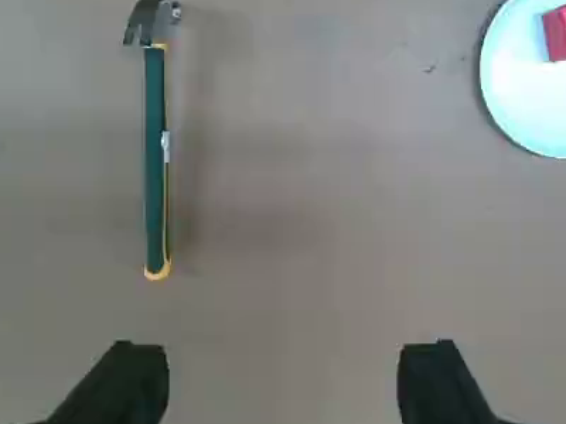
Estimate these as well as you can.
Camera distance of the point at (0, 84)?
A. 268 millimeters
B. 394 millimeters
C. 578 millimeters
C
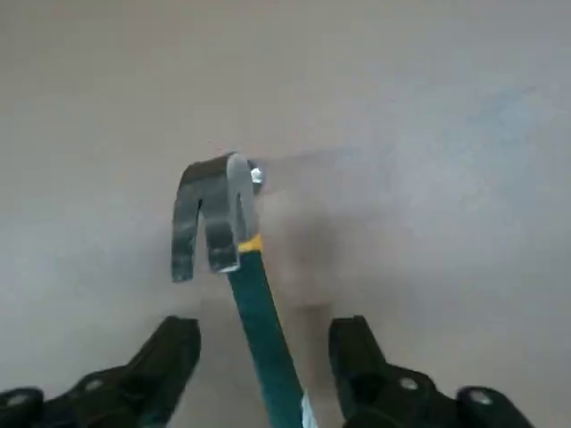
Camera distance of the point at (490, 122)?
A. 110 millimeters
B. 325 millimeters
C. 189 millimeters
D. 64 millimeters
C
